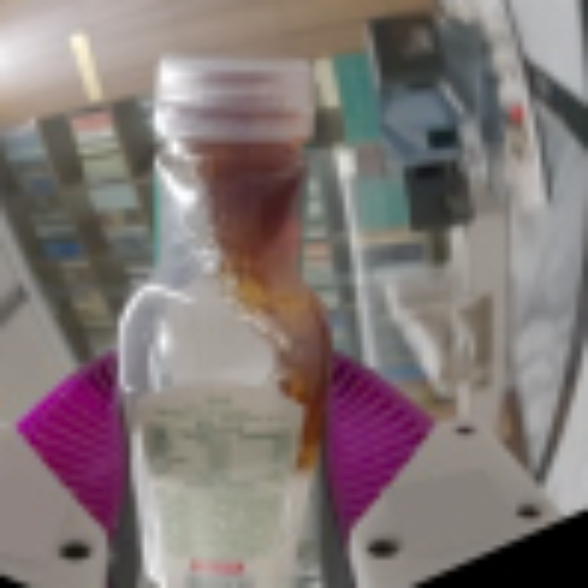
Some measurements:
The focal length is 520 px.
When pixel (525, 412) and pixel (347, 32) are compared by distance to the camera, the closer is pixel (525, 412).
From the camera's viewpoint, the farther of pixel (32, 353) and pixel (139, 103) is pixel (32, 353).
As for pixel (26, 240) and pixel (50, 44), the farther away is pixel (26, 240).
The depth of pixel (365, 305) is two hundred ninety-four centimetres.
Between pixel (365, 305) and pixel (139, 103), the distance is one hundred sixty-five centimetres.
